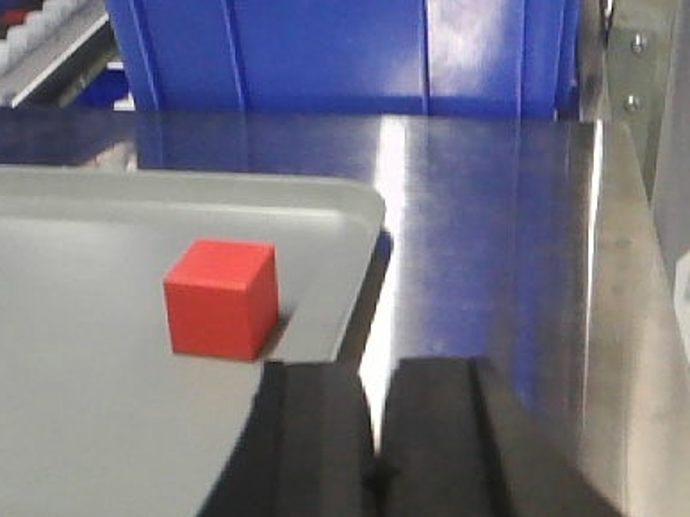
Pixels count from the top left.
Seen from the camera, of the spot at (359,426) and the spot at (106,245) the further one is the spot at (106,245).
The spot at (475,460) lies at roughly 0.097 metres from the camera.
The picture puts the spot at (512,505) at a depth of 0.084 metres.
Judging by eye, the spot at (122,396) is 0.350 metres from the camera.
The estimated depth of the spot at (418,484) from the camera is 0.093 metres.
